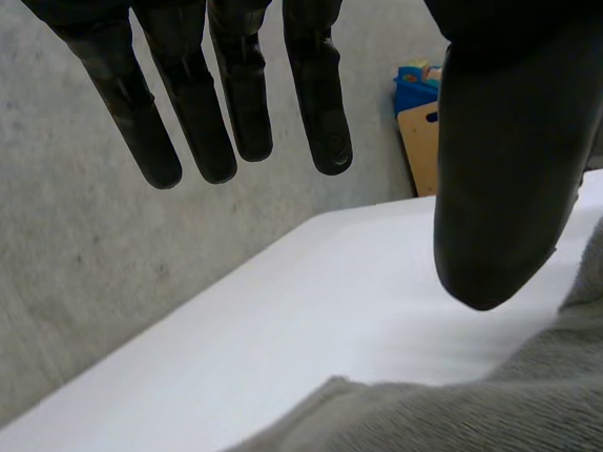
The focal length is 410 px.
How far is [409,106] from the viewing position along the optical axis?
4.443ft

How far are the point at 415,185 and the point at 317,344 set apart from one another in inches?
45.68

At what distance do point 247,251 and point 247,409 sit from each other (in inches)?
19.66

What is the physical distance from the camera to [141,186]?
70.1 cm

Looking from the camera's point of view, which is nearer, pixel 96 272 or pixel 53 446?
pixel 53 446

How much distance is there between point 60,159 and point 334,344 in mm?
482

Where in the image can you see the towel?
(466,426)

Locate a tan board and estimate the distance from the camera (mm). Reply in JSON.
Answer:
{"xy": [419, 148], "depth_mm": 1368}

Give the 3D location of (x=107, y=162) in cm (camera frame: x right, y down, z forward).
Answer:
(-30.9, -10.1, 66.3)

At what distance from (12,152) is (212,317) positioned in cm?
35.7

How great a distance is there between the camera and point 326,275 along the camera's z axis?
2.039 ft

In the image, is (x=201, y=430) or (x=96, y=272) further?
(x=96, y=272)

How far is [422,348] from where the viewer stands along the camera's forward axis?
37.3cm

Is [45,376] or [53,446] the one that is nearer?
[53,446]

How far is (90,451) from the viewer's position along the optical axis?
0.412m

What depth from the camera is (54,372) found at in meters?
0.573

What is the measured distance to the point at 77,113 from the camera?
0.635 meters

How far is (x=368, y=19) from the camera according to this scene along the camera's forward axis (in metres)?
1.351

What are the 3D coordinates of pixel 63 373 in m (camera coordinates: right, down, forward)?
(-0.337, 0.210, 0.582)
